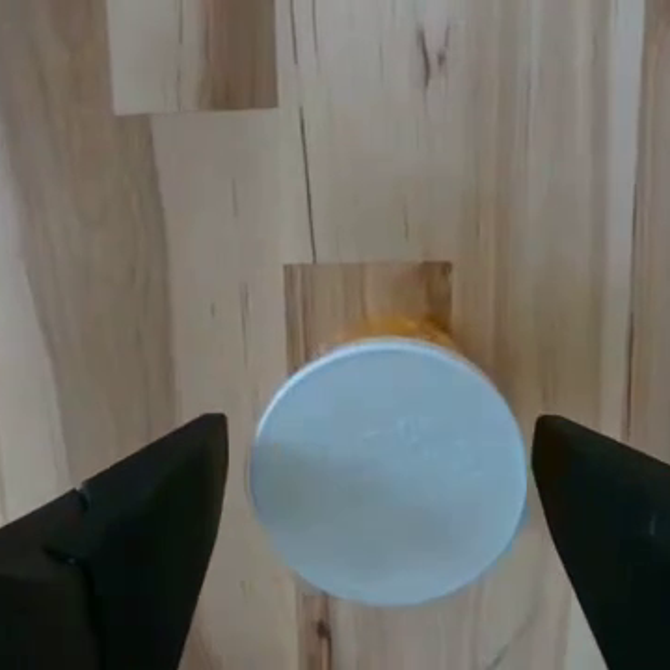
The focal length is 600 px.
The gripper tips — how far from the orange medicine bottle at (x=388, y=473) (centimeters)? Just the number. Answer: 1.0
